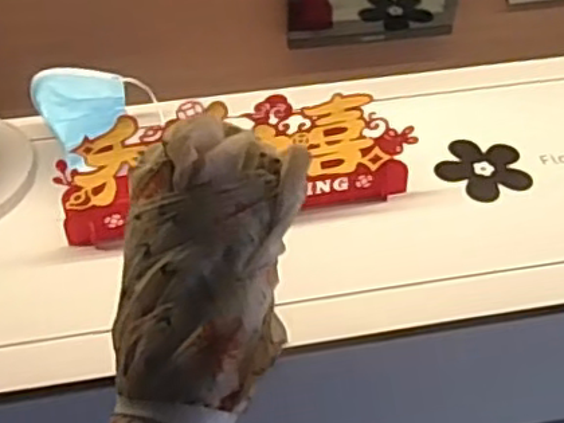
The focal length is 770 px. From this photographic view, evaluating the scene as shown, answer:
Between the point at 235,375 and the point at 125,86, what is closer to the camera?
the point at 235,375

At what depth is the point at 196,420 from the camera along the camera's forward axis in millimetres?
343

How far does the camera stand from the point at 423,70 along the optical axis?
840mm

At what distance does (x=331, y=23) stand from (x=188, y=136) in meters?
0.610

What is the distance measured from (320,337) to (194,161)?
0.402 meters

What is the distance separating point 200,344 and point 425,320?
442 mm

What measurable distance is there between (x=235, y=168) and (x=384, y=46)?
49.2 cm

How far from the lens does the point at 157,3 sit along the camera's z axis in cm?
76.5

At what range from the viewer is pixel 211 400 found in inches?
13.57

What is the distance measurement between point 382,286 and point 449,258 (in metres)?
0.069

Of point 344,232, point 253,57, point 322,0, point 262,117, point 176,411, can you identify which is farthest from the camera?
point 322,0

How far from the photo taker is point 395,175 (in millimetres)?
714

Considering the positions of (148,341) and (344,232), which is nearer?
(148,341)

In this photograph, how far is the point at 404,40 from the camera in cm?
81.9

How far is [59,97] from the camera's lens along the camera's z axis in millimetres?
699

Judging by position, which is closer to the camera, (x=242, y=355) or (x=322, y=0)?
(x=242, y=355)

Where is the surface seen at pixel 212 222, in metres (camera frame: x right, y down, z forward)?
(-0.032, 0.005, 0.361)

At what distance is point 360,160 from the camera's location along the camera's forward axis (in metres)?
0.694

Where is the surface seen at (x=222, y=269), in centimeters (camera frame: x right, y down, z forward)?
(-2.7, 2.6, 35.6)

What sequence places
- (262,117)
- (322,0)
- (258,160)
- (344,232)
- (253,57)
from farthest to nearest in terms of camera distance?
(322,0) → (253,57) → (344,232) → (262,117) → (258,160)

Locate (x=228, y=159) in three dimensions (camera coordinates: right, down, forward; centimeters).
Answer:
(-2.5, -2.5, 37.2)

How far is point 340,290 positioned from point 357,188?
0.320ft

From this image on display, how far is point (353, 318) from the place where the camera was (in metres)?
0.743
